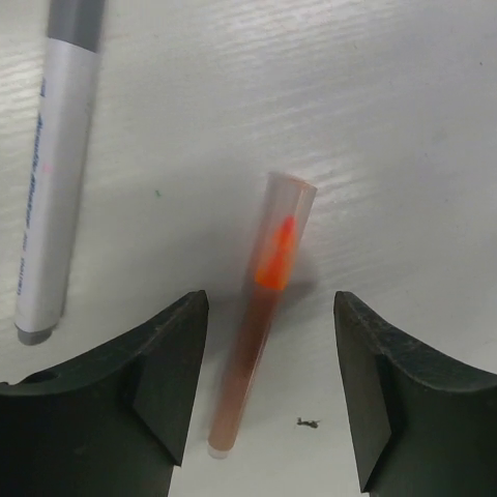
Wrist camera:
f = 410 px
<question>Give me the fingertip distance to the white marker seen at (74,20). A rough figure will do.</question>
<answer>Approximately 4 inches.</answer>
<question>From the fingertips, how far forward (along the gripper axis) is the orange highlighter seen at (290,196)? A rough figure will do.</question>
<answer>Approximately 1 inch.</answer>
